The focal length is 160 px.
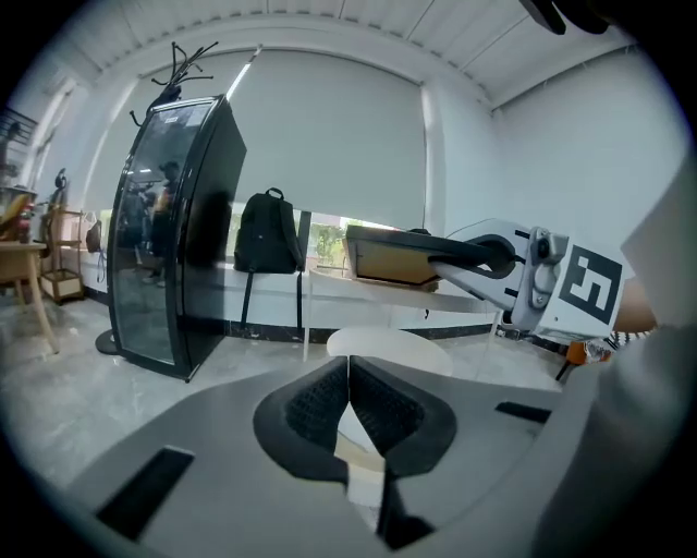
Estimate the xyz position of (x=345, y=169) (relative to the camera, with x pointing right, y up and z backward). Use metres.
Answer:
(-0.022, 0.774, -1.091)

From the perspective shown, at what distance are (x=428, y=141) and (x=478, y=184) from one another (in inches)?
24.61

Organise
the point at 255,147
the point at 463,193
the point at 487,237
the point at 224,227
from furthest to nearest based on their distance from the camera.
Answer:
1. the point at 463,193
2. the point at 255,147
3. the point at 224,227
4. the point at 487,237

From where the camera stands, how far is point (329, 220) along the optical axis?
1145 mm

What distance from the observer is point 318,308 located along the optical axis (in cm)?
91.9

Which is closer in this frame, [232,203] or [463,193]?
[232,203]

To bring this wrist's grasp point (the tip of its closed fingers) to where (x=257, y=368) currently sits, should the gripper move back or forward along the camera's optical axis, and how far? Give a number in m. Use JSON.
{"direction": "forward", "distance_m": 0.505}

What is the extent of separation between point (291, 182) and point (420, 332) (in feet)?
4.638

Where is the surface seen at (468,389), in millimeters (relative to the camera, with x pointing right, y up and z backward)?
(47, -45, -48)

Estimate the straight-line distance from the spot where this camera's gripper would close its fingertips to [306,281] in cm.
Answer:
80.8

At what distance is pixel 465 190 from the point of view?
1.112m

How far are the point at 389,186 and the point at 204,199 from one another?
3.904ft

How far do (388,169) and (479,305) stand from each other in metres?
1.296

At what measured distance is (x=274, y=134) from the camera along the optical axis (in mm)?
934

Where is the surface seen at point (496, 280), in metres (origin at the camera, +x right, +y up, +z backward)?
(0.151, -0.006, -0.136)

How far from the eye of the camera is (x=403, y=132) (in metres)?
1.178

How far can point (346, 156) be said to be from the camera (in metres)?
1.081

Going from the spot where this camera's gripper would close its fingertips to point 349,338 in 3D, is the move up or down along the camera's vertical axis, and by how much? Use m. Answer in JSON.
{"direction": "down", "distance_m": 0.204}

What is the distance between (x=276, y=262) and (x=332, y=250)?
468 millimetres

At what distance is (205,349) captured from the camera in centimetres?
56.2

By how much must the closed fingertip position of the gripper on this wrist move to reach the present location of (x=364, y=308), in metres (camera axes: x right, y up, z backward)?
(0.086, -0.154, -0.875)

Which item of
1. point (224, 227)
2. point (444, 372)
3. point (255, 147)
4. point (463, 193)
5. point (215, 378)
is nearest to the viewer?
point (444, 372)

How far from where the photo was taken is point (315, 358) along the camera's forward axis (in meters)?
0.794

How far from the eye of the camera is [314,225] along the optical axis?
1127mm

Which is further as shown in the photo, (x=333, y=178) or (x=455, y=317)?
(x=455, y=317)

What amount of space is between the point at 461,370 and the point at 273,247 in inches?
49.02

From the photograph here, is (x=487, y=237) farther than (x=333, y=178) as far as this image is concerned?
No
